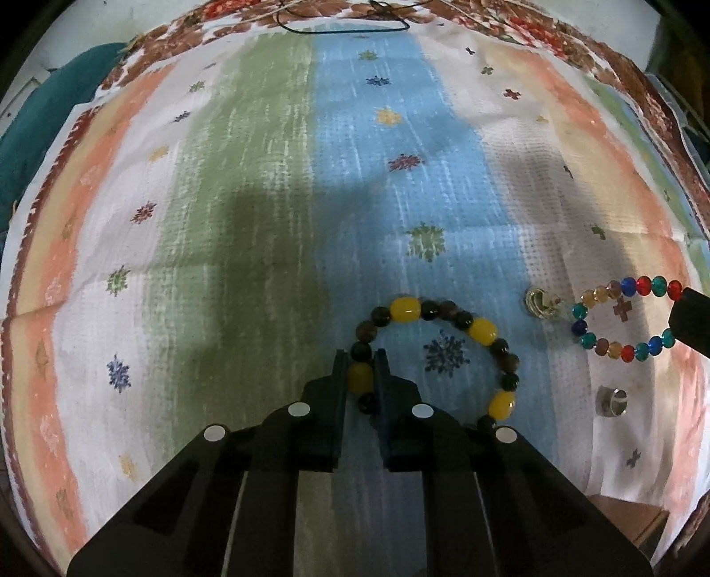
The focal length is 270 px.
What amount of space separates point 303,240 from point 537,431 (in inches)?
6.33

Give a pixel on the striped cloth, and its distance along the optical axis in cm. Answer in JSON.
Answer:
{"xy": [266, 221], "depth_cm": 14.2}

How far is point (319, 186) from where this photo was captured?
0.489ft

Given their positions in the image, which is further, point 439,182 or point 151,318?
point 439,182

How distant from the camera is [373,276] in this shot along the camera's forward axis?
132 millimetres

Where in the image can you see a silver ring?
(611, 400)

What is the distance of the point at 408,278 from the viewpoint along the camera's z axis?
13.2cm

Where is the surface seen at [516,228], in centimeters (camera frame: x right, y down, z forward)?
(9.3, -3.8, 14.0)

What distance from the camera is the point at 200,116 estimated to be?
176 mm

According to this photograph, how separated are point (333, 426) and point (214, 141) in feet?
0.68

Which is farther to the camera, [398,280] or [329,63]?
[329,63]

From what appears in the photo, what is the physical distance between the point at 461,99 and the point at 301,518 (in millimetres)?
314

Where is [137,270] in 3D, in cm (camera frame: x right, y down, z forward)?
(-13.8, -1.4, 12.8)

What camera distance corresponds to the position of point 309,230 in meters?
0.14

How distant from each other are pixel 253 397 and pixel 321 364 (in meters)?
0.04

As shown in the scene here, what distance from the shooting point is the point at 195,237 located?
0.451ft

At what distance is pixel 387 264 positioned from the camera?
0.13 metres

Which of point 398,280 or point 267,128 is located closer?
point 398,280

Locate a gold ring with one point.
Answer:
(539, 302)

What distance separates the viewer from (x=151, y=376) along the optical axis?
0.362ft
